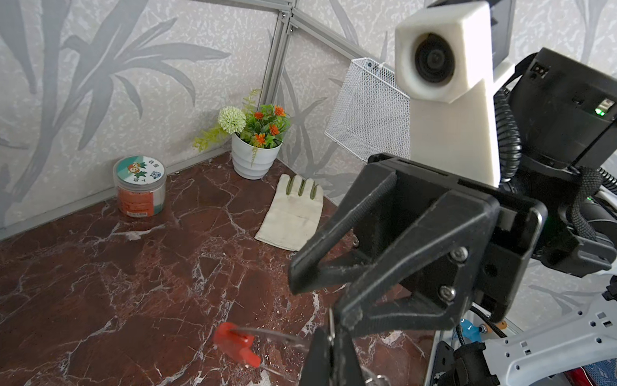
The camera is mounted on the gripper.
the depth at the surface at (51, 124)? Approximately 47.3 cm.
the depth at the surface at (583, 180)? Approximately 16.3 cm.
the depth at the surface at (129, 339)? Approximately 42.9 cm.
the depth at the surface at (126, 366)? Approximately 40.6 cm.
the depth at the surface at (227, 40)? Approximately 64.1 cm.
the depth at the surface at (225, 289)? Approximately 52.5 cm.
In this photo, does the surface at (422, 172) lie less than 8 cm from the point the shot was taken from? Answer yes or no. No.
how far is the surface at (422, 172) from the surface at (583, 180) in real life Approximately 12.4 cm.
